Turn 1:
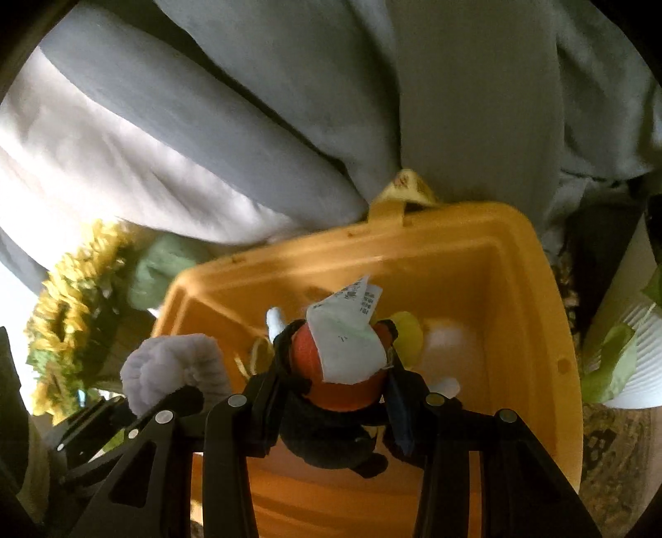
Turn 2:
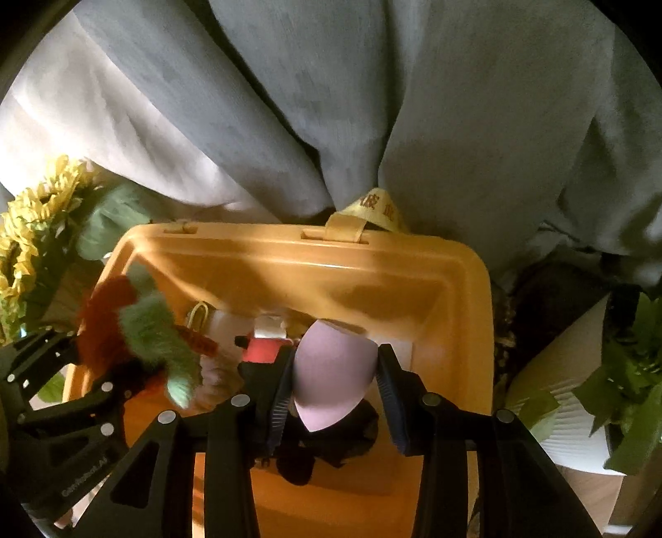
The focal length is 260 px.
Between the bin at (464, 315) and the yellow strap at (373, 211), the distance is 70 mm.
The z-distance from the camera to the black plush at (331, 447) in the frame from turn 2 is 155 mm.
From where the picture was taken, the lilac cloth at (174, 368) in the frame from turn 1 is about 111 mm away.
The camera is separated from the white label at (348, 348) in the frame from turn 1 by 91 mm.
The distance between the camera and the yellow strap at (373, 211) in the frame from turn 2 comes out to 119 mm.
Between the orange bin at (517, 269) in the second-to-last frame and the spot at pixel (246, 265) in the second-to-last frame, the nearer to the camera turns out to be the orange bin at (517, 269) in the second-to-last frame.
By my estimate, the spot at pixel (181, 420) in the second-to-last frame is 66 mm from the camera.
